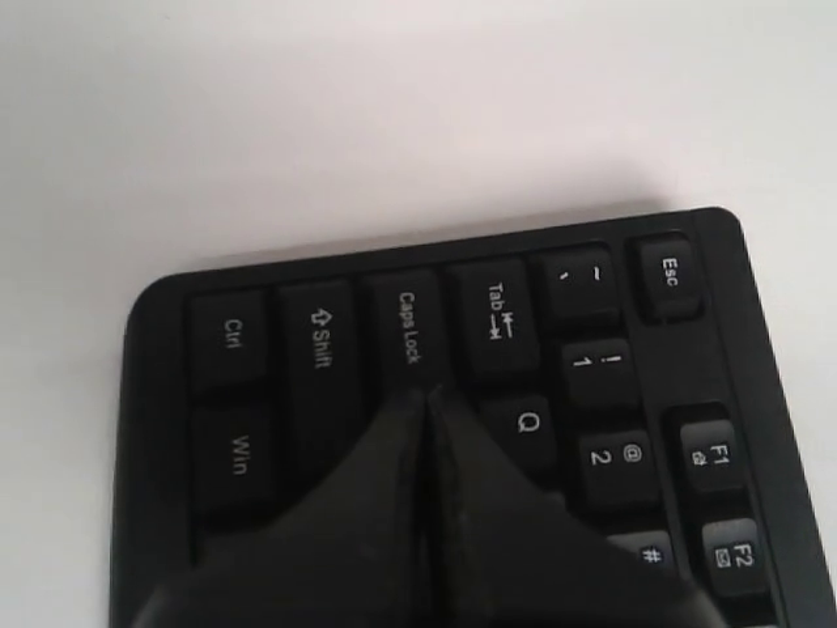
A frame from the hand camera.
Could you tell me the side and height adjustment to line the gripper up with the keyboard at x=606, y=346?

right: 1.5 in, up: 0.6 in

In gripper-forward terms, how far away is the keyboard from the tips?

about 0.9 in

